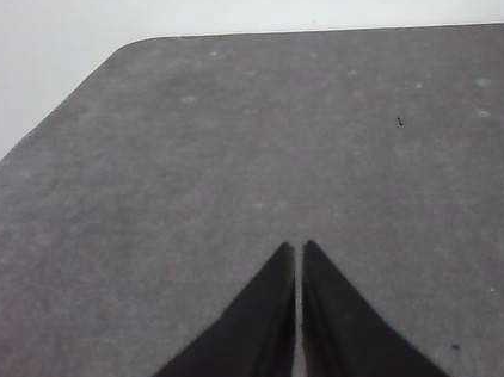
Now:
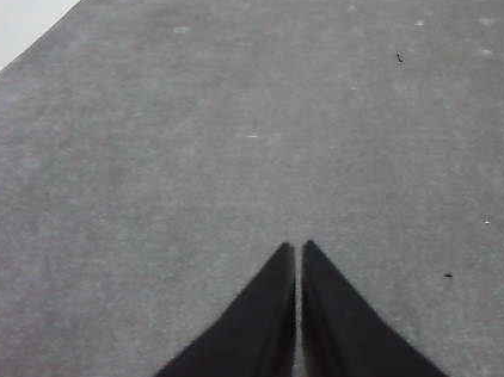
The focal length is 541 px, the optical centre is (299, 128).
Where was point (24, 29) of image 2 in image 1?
[37, 100]
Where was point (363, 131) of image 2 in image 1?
[367, 198]
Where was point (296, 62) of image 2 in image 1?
[300, 129]
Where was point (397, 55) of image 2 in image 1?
[397, 119]
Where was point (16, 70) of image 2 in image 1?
[29, 145]
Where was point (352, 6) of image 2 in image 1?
[353, 71]
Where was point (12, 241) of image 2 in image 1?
[24, 321]
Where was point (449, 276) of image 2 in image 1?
[457, 347]
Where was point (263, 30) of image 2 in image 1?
[267, 97]
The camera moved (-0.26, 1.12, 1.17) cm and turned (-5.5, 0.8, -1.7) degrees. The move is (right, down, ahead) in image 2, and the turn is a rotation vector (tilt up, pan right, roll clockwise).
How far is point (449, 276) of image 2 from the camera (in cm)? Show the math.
Match in image 1: (457, 347)
Lens distortion: small
With the camera's turn undone = (457, 347) rotated by (5.5, -0.8, 1.7) degrees = (438, 292)
Disparity in y = 292 − 276 = 16 px
Pixels from centre = 292 − 128 = 164 px
Depth = (focal length × move down − pixels from centre × move ahead) / disparity = (541 × 1.12 − 164 × 1.17) / 16 = (605.92 − 191.88) / 16 = 414.04 / 16 = 25.9 cm
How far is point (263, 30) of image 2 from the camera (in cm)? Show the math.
Match in image 1: (267, 97)
Lens distortion: small
With the camera's turn undone = (267, 97) rotated by (5.5, -0.8, 1.7) degrees = (261, 43)
Disparity in y = 43 − 30 = 13 px
Pixels from centre = 43 − 128 = -85 px
Depth = (focal length × move down − pixels from centre × move ahead) / disparity = (541 × 1.12 − (-85) × 1.17) / 13 = (605.92 − (-99.45)) / 13 = 705.37 / 13 = 54.3 cm
